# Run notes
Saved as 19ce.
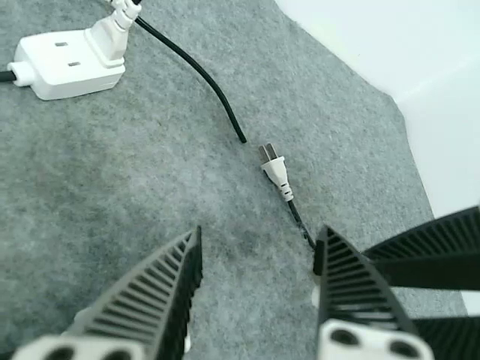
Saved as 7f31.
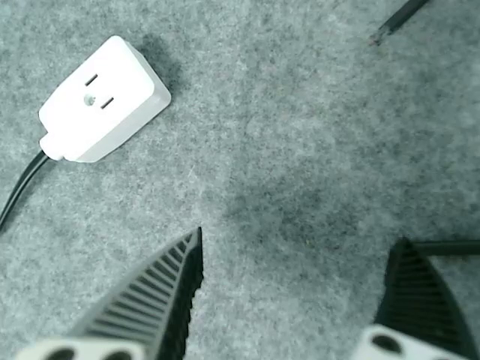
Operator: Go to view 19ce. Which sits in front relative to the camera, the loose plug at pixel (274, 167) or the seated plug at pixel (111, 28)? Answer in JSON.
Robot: {"value": "seated plug"}
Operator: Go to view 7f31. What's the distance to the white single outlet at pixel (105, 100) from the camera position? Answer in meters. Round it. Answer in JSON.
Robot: {"value_m": 0.11}
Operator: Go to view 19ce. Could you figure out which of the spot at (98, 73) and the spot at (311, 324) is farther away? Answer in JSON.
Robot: {"value": "spot at (311, 324)"}
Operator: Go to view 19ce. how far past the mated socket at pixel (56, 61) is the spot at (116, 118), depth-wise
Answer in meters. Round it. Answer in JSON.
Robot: {"value_m": 0.02}
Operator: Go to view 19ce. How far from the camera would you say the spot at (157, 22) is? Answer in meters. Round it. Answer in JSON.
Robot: {"value_m": 0.21}
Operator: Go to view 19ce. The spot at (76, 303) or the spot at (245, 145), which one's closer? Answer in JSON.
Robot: {"value": "spot at (76, 303)"}
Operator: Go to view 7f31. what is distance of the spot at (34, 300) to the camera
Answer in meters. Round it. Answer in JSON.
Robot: {"value_m": 0.13}
